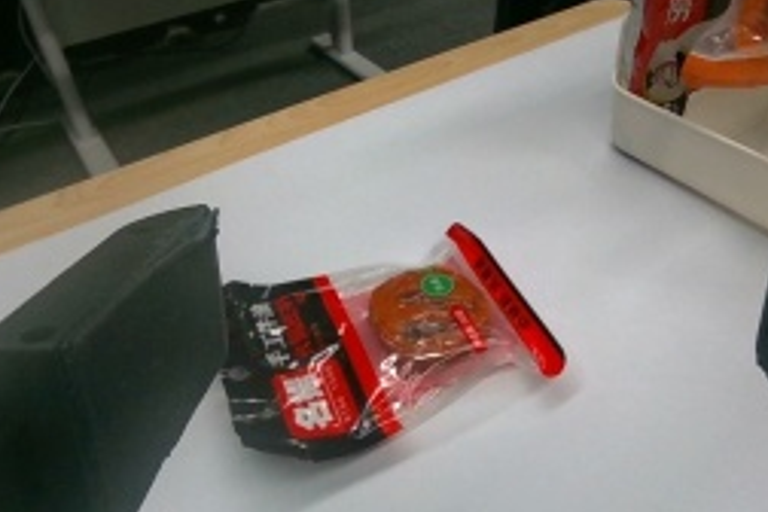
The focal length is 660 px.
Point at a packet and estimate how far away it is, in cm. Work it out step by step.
Pixel: (358, 342)
Edge pixels: (222, 384), (530, 308)
Size in the image = √((530 - 222)² + (384 - 308)²) = 317 px
Real size ≈ 15.1 cm
Distance from the camera = focal length · real size / size in the image = 660 · 15.1 / 317 = 31.4 cm
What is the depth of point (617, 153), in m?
0.47
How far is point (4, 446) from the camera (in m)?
0.06
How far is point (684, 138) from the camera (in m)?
0.41
